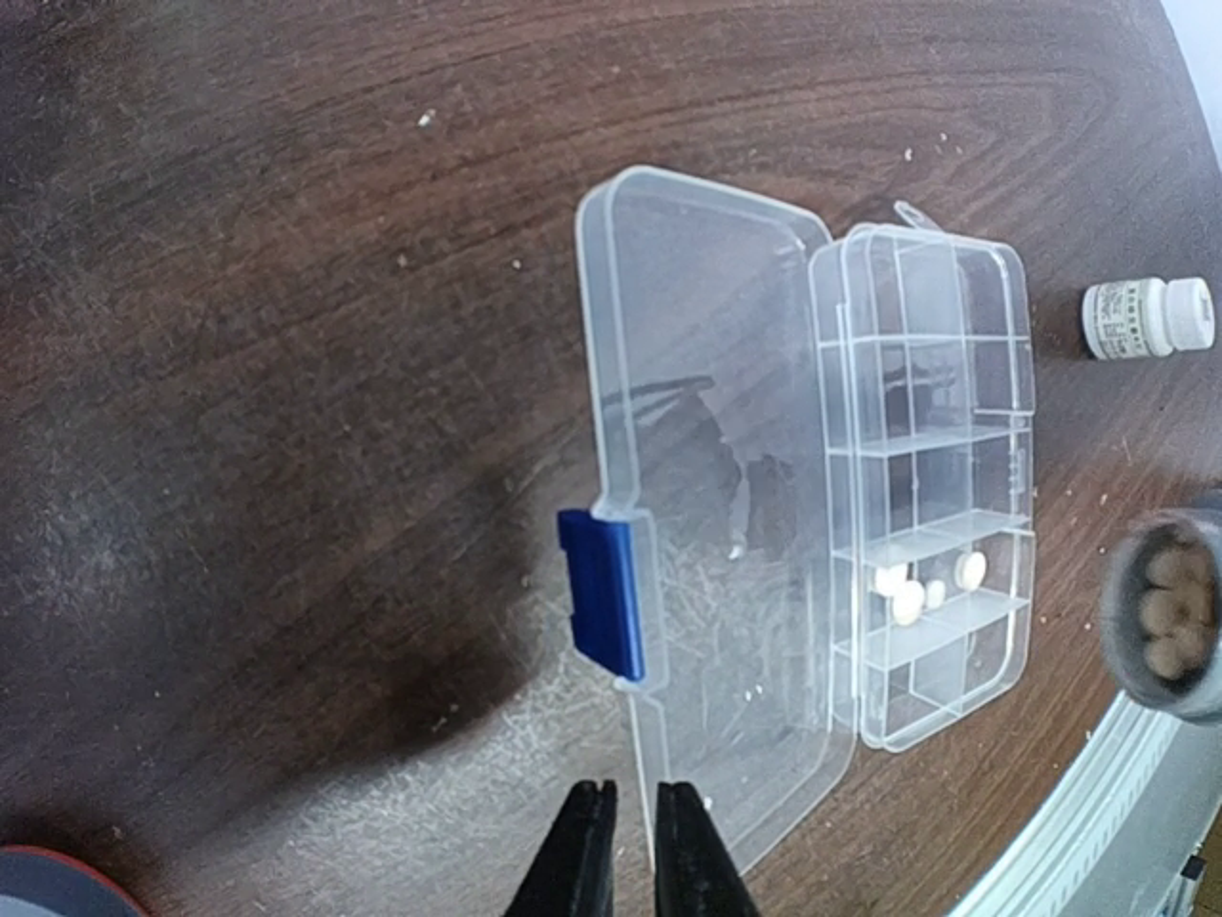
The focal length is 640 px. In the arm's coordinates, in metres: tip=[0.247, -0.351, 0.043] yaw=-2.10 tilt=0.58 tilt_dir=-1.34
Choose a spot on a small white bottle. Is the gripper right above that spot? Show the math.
Small white bottle: pixel (1152, 316)
Spot straight below the gripper: (561, 730)
Gap right in the image ≈ 0.204 m
Gap up in the image ≈ 0.107 m
Image right, in the arm's axes = (cos(yaw), sin(yaw)) = (cos(-2.10), sin(-2.10)) = (-0.505, -0.863)
Image up, in the arm's axes = (-sin(yaw), cos(yaw)) = (0.863, -0.505)
Move = gap right * image right + gap up * image up = 0.204 * (-0.505, -0.863) + 0.107 * (0.863, -0.505) = (-0.011, -0.230) m
New position = tip + move = (0.247, -0.351) + (-0.011, -0.230) = (0.236, -0.581) m
Length of the move = sqrt((-0.011)^2 + (-0.230)^2) = 0.230 m
Lined up (within 0.02 m)? 0.230 >= 0.02, so no
